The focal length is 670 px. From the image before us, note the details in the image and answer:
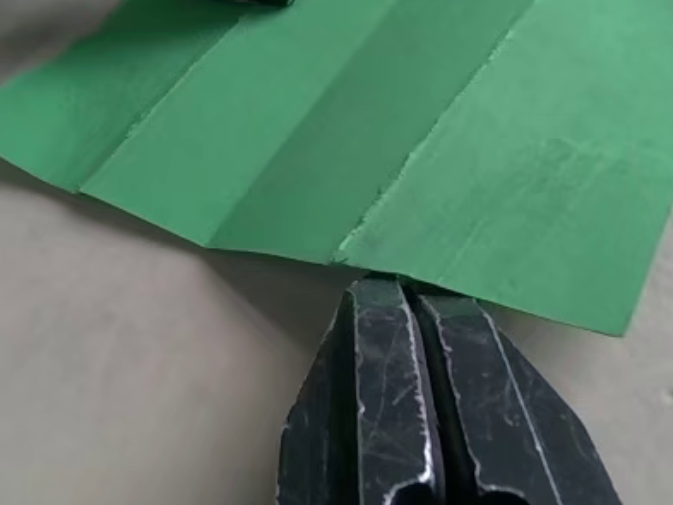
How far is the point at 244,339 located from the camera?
0.386ft

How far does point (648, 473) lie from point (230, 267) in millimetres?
77

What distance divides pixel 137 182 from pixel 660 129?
103 millimetres

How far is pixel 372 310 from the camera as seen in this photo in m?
0.078

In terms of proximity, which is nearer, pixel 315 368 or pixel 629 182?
pixel 315 368

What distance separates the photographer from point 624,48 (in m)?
0.122

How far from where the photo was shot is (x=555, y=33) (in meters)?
0.124

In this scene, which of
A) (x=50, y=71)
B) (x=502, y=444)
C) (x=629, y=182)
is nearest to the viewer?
(x=502, y=444)

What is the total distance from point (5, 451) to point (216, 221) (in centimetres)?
5.4

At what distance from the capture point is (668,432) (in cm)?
9.3

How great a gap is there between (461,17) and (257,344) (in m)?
0.076

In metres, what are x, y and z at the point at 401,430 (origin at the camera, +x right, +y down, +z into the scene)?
(0.006, 0.016, 0.063)

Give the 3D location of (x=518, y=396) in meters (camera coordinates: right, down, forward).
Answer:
(0.018, 0.015, 0.068)

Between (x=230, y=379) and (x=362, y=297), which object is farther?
(x=230, y=379)

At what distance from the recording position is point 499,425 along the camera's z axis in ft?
0.212

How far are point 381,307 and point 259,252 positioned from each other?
0.048m

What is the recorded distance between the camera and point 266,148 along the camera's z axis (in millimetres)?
139

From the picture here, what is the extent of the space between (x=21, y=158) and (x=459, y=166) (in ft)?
0.337

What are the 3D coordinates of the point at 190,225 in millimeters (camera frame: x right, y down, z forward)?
(-29, -6, 134)

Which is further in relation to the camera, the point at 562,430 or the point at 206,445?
the point at 206,445

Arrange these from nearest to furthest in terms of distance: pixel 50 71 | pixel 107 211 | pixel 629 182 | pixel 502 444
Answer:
pixel 502 444, pixel 629 182, pixel 107 211, pixel 50 71

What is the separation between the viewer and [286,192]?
12.7 cm

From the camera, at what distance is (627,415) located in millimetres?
95
